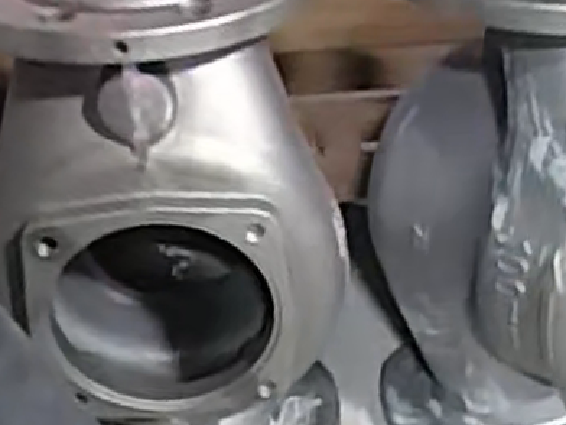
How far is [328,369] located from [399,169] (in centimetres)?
23.5

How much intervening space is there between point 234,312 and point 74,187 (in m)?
0.22

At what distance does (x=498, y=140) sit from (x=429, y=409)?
246 millimetres

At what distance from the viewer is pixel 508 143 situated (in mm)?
658

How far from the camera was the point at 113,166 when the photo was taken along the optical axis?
0.64 meters

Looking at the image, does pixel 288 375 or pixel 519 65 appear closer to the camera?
pixel 519 65

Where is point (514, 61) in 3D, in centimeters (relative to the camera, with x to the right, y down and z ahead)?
(13.1, -8.5, 63.6)

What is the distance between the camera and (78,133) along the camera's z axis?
62.4cm

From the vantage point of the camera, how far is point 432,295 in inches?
29.63

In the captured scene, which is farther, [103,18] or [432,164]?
[432,164]

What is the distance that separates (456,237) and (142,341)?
0.763 feet

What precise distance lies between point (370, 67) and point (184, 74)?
0.60 meters

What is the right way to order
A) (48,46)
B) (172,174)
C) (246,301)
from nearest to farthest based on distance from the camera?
(48,46)
(172,174)
(246,301)

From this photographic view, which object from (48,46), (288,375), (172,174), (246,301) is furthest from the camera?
(246,301)

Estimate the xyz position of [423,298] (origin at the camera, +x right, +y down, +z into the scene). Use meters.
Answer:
(0.095, 0.058, 0.761)

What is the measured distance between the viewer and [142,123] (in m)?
0.62

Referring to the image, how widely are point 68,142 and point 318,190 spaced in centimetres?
15.9

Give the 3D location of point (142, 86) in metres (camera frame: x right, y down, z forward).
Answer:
(-0.074, -0.066, 0.606)

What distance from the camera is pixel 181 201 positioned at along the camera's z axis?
636 mm

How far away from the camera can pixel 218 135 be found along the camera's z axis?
629 millimetres

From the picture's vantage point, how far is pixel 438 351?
79.6 cm

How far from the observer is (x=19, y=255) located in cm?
65.2
